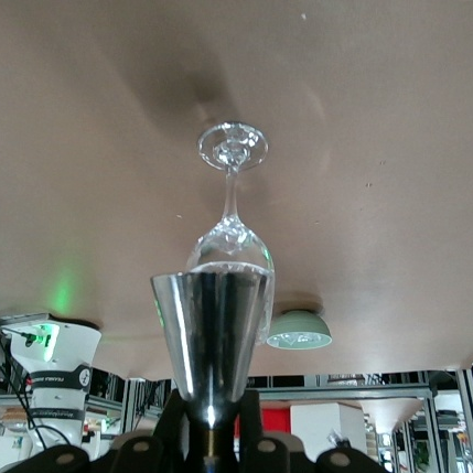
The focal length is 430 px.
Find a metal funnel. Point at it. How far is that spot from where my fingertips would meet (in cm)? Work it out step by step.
Where the fingertips would meet: pixel (213, 431), depth ≈ 16.4 cm
Metal funnel: pixel (211, 311), depth ≈ 12.7 cm
Ahead = object depth - fingertip depth = 12.7 - 16.4 = -3.7 cm
Right of the fingertips ≈ 0.2 cm
Down from the fingertips ≈ -5.0 cm
Straight-line distance = √(ahead² + right² + down²) = √((-3.7)² + 0.2² + (-5.0)²) = 6.2 cm
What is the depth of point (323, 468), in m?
0.109
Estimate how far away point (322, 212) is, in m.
0.537
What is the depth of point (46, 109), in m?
0.384
